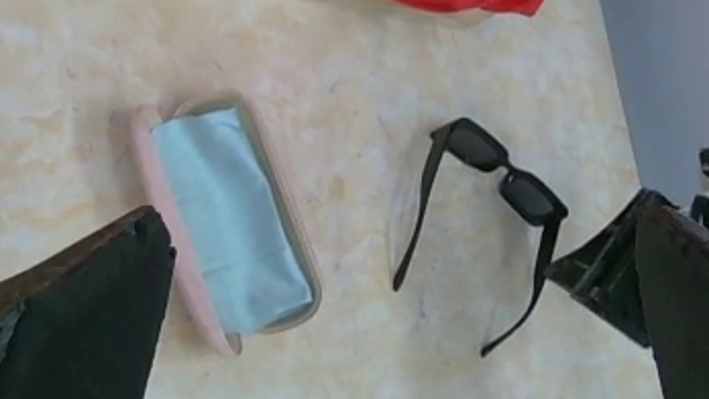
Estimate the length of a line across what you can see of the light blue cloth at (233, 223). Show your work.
Actual size ≈ 14.1 cm
Edges: (191, 116), (273, 322)
Size in the image = sqrt((273 - 191)^2 + (322 - 116)^2) = 222 px
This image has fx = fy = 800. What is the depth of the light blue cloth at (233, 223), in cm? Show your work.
Depth = focal length * actual size / size in the image = 800 * 14.1 / 222 = 50.8 cm
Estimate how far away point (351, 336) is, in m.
0.57
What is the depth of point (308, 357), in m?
0.54
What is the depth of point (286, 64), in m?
0.61
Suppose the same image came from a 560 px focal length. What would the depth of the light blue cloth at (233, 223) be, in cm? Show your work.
Depth = focal length * actual size / size in the image = 560 * 14.1 / 222 = 35.6 cm
